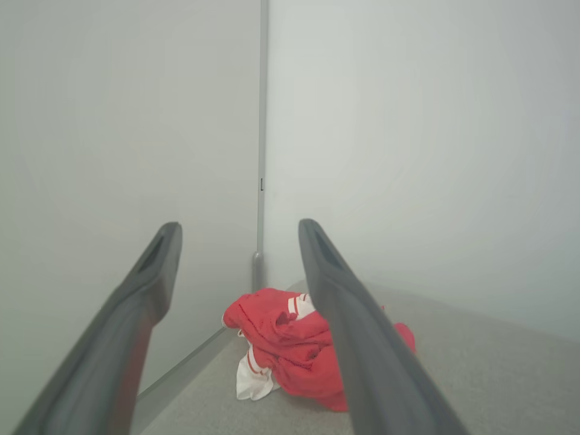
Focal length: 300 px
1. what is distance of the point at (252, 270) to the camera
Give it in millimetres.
902mm from the camera.
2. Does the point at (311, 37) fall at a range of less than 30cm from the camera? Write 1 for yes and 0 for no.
0
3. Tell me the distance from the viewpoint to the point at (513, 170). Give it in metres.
Approximately 0.588m.
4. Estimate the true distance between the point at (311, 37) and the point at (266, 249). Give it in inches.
Approximately 23.3in.
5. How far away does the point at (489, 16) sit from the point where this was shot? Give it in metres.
Around 0.541m.
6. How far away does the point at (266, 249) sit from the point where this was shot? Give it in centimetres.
It's about 92.4cm away.
